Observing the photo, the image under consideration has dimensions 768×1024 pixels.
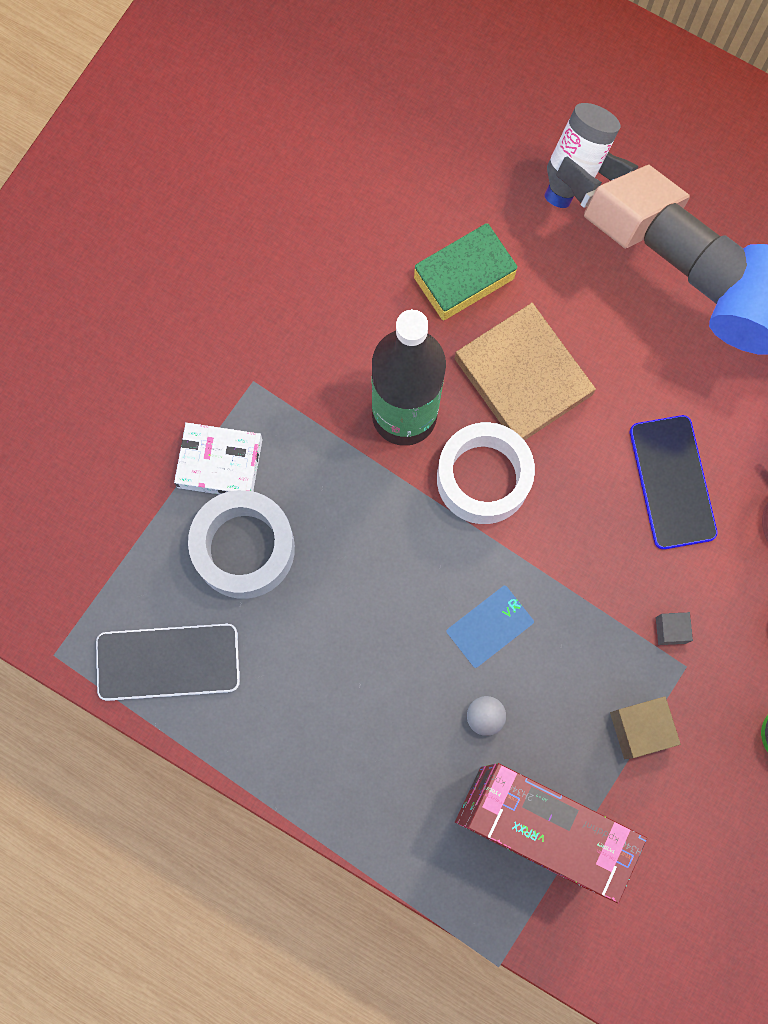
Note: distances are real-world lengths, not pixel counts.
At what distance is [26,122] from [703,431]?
4.902ft

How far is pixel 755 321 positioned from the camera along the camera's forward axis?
1295mm

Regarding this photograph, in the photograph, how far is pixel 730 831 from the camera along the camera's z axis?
1441mm

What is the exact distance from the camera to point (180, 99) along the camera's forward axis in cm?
161.4

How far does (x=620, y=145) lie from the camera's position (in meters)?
1.607

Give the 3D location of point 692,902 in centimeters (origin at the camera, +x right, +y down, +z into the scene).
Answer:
(33.2, 42.1, 142.5)

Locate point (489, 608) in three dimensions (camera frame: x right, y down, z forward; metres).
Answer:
(0.119, 0.109, 1.488)

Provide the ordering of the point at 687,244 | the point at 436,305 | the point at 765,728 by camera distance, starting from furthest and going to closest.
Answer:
the point at 436,305 → the point at 765,728 → the point at 687,244

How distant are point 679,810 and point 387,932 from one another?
0.840 meters

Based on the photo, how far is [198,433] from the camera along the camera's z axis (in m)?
1.500

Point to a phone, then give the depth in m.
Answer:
(167, 662), 1.465 m

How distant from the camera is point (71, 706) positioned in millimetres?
2208

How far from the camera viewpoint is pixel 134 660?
1465 millimetres

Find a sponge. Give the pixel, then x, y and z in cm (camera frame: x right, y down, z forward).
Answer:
[465, 271], at (9.4, -27.9, 153.3)

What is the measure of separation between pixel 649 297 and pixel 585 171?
240mm

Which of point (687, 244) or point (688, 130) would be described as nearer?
point (687, 244)

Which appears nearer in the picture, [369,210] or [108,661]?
[108,661]

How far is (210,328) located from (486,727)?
1.844 feet

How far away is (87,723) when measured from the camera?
2.203 meters
